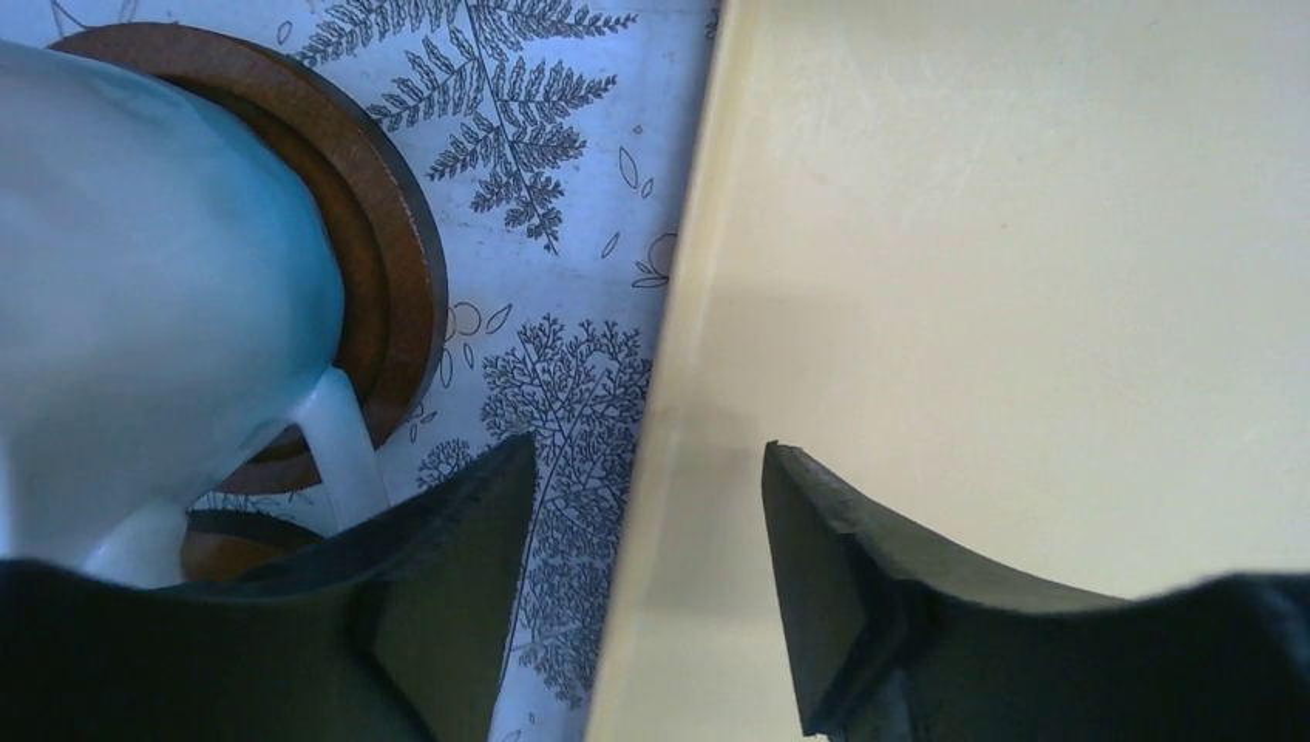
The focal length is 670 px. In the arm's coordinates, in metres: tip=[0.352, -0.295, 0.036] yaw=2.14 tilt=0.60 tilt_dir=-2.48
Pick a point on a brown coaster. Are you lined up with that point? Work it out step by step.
Brown coaster: pixel (311, 124)
Going straight down, the gripper lands at: (655, 427)
Error right in the picture ≈ -0.072 m
Error up in the picture ≈ 0.072 m
Picture right, in the arm's axes = (cos(yaw), sin(yaw)) = (cos(2.14), sin(2.14)) = (-0.539, 0.842)
Picture up, in the arm's axes = (-sin(yaw), cos(yaw)) = (-0.842, -0.539)
Move = error right × picture right + error up × picture up = -0.072 × (-0.539, 0.842) + 0.072 × (-0.842, -0.539) = (-0.022, -0.099) m
Goal = tip + move = (0.352, -0.295) + (-0.022, -0.099) = (0.330, -0.394) m
Distance to move = √((-0.022)² + (-0.099)²) = 0.101 m
Lined up (within 0.02 m)? 0.101 ≥ 0.02, so no
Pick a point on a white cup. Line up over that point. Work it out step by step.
White cup: pixel (175, 294)
Going straight down, the gripper lands at: (655, 427)
Error right in the picture ≈ -0.065 m
Error up in the picture ≈ 0.044 m
Picture right, in the arm's axes = (cos(yaw), sin(yaw)) = (cos(2.14), sin(2.14)) = (-0.539, 0.842)
Picture up, in the arm's axes = (-sin(yaw), cos(yaw)) = (-0.842, -0.539)
Move = error right × picture right + error up × picture up = -0.065 × (-0.539, 0.842) + 0.044 × (-0.842, -0.539) = (-0.002, -0.078) m
Goal = tip + move = (0.352, -0.295) + (-0.002, -0.078) = (0.350, -0.373) m
Distance to move = √((-0.002)² + (-0.078)²) = 0.078 m
Lined up to begin with (within 0.02 m)? 0.078 ≥ 0.02, so no
